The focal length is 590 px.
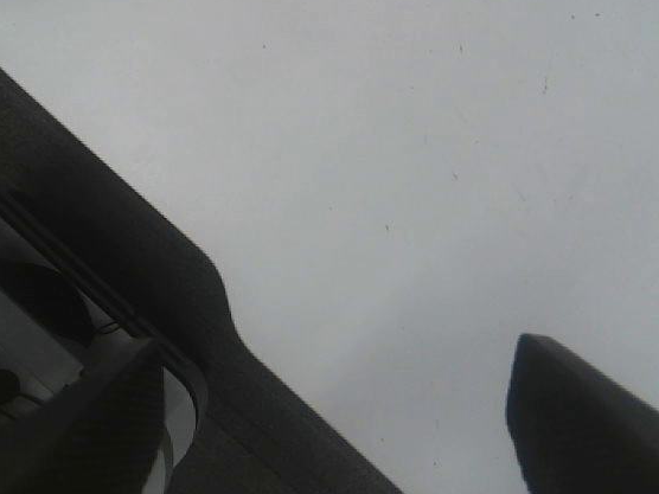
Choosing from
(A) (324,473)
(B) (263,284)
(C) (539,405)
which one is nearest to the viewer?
(C) (539,405)

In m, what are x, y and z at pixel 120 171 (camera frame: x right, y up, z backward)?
(-0.125, 0.046, -0.357)

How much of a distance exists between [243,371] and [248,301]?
2.220 ft

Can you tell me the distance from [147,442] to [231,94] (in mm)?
284

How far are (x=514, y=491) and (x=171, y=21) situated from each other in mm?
354

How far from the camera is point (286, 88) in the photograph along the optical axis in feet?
1.194

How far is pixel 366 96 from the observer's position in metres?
0.367

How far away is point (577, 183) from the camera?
374 millimetres

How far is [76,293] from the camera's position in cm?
89.6

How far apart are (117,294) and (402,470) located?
0.753 m

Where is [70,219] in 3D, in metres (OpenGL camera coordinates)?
(-0.436, 0.046, -1.010)

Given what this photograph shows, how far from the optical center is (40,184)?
39.88 inches

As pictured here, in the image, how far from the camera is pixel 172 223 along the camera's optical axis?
358 millimetres

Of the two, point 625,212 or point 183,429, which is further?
point 183,429

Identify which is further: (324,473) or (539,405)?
(324,473)

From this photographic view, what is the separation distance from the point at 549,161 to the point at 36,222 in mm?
889

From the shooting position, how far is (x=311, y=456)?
1015 mm

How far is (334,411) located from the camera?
360 millimetres

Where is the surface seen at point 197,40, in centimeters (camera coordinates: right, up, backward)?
(-8.1, 12.6, -36.1)

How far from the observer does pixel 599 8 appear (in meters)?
0.379

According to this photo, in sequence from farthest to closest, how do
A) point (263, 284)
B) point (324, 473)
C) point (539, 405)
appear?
1. point (324, 473)
2. point (263, 284)
3. point (539, 405)

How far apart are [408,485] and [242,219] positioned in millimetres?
188

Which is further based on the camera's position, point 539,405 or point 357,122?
point 357,122
